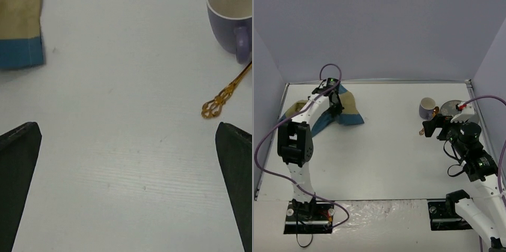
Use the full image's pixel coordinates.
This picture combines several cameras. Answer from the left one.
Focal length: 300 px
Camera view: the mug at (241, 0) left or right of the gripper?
The mug at (241, 0)? right.
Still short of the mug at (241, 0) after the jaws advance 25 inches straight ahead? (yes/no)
no
